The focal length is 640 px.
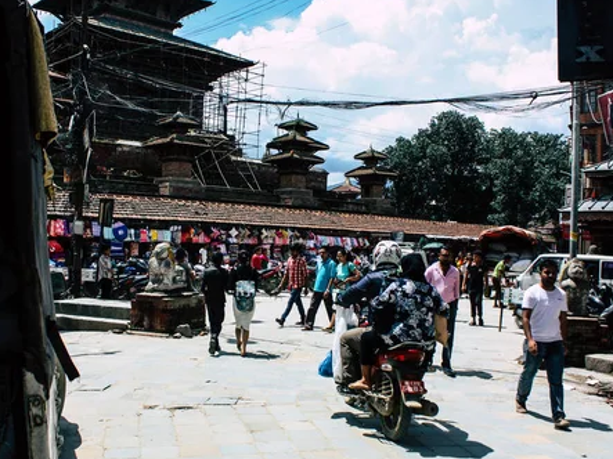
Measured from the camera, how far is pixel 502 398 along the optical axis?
7787 mm

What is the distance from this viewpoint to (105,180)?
27408 mm

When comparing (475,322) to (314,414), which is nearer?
(314,414)

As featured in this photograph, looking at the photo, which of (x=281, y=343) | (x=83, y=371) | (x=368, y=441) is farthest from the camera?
(x=281, y=343)

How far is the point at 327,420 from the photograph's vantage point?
647 centimetres

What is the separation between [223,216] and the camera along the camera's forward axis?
82.9ft

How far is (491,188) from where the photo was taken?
171ft

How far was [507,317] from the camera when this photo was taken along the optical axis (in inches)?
682

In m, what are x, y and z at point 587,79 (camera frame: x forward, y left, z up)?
(10.40, -4.46, 2.39)

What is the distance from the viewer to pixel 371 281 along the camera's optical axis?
6.22m

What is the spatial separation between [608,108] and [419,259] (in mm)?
4023

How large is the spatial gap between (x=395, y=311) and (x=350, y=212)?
1084 inches

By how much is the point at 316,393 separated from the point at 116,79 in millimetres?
31219

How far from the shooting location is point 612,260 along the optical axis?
16858 millimetres

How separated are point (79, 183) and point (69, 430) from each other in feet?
36.1

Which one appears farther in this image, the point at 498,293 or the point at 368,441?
the point at 498,293

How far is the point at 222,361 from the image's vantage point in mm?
9426

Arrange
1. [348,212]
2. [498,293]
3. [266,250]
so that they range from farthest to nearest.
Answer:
[348,212] → [266,250] → [498,293]

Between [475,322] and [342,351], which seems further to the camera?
[475,322]

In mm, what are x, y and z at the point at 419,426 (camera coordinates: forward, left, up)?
(6479, -1130, -1969)

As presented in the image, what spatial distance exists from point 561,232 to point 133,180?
81.8 ft

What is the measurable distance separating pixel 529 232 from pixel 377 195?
10859mm

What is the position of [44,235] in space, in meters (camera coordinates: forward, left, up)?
(4.17, 1.73, -0.04)
